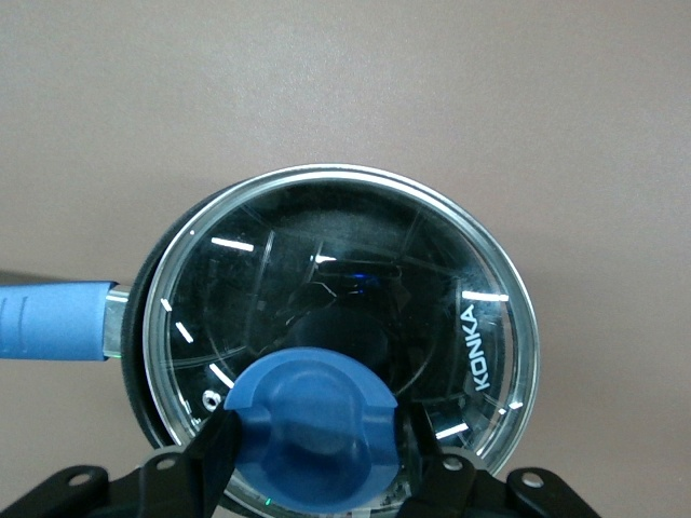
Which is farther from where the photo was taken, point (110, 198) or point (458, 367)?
point (110, 198)

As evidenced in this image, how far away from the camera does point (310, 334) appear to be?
0.182 meters

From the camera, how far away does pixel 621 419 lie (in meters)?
0.290

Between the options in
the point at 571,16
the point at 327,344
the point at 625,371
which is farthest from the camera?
the point at 625,371

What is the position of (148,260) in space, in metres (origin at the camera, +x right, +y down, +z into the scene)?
(-0.087, -0.001, 0.180)

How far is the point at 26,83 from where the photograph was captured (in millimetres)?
244

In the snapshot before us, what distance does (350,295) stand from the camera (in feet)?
0.604

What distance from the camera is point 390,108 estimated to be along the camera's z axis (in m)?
0.249

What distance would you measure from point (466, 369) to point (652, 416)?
199mm

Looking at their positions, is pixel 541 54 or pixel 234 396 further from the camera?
pixel 541 54

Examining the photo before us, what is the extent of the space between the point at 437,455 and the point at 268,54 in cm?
22.7

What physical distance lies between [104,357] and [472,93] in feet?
0.806

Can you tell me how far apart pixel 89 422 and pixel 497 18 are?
1.207 feet

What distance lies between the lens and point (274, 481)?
0.451ft

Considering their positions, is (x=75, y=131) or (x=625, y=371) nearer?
(x=75, y=131)

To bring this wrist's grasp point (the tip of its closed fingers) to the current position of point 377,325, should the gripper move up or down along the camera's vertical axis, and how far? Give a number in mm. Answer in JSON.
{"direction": "up", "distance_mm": 35}

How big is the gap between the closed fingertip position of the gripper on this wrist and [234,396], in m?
0.040

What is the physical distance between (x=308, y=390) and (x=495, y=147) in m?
0.191

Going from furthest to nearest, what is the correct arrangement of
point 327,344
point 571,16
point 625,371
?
point 625,371 → point 571,16 → point 327,344

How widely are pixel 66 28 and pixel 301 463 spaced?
0.880 feet

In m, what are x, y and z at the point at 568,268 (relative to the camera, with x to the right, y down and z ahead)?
(0.142, 0.003, 0.269)

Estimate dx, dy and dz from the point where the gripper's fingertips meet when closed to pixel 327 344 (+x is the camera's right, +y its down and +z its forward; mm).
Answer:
(1, -27, 18)

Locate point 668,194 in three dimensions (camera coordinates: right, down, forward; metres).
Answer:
(0.201, -0.043, 0.260)

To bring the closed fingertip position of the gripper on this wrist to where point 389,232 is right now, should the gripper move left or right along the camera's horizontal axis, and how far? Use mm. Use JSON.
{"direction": "right", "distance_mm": 28}

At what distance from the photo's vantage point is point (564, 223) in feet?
0.863

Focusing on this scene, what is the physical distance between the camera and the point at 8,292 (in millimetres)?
185

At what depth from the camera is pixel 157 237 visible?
26.1cm
